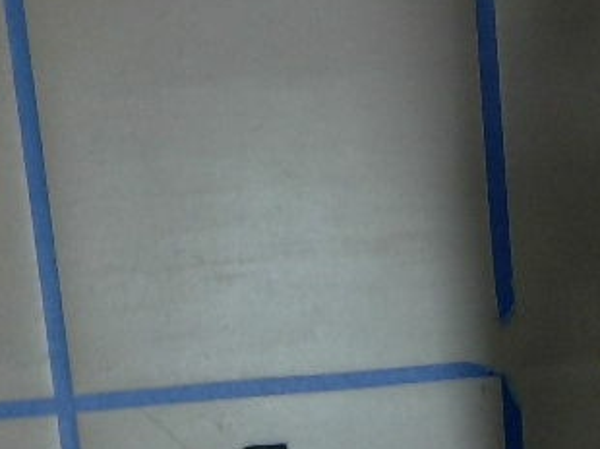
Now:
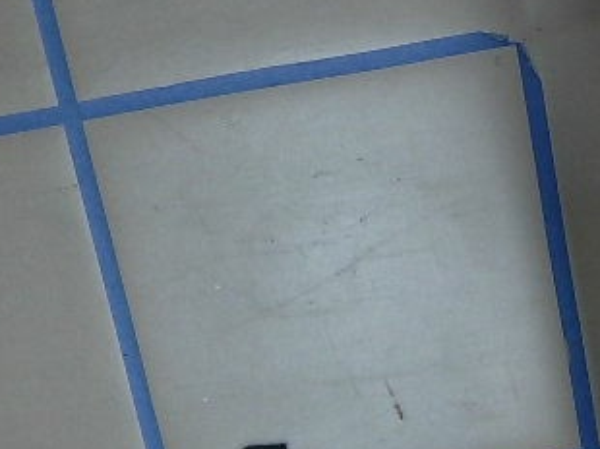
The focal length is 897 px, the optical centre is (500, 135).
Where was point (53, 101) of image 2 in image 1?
[49, 392]
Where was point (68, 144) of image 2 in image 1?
[59, 433]
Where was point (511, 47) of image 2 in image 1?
[496, 377]
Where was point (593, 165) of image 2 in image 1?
out of view
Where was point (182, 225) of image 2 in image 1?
out of view
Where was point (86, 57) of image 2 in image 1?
[88, 355]
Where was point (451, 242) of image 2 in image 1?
out of view
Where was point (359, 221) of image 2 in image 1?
out of view
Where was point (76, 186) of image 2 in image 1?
out of view
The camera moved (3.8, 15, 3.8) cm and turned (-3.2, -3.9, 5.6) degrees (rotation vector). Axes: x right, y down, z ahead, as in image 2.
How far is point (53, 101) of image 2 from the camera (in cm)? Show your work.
In image 1: (49, 392)
Lens distortion: small
Corrected for the turn = (49, 392) rotated by (3.2, 3.9, -5.6) degrees = (152, 370)
Parallax in y = 370 - 101 = 269 px
Pixels from centre = 370 - 135 = 235 px
Depth = (focal length × move down - pixels from centre × move ahead) / parallax = (897 × 15 - 235 × 3.8) / 269 = (13455 - 893) / 269 = 12562 / 269 = 46.7 cm
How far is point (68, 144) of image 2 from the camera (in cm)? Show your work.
In image 1: (59, 433)
Lens distortion: small
Corrected for the turn = (59, 433) rotated by (3.2, 3.9, -5.6) degrees = (166, 407)
Parallax in y = 407 - 144 = 263 px
Pixels from centre = 407 - 135 = 272 px
Depth = (focal length × move down - pixels from centre × move ahead) / parallax = (897 × 15 - 272 × 3.8) / 263 = (13455 - 1033.6) / 263 = 12421.4 / 263 = 47.2 cm
